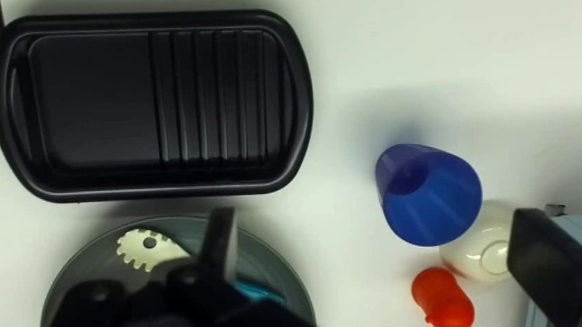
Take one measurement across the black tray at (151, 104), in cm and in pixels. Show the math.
Actual size ≈ 14.9 cm
Edges: (148, 14), (153, 196)
Size in pixels = √((153 - 148)² + (196 - 14)²) = 182 px
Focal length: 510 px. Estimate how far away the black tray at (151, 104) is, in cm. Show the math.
Depth = focal length · actual size / size in pixels = 510 · 14.9 / 182 = 41.8 cm
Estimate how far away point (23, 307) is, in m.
0.488
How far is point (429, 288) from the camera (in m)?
0.477
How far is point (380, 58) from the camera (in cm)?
43.9
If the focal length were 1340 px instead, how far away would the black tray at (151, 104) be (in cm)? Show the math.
Depth = focal length · actual size / size in pixels = 1340 · 14.9 / 182 = 109.7 cm
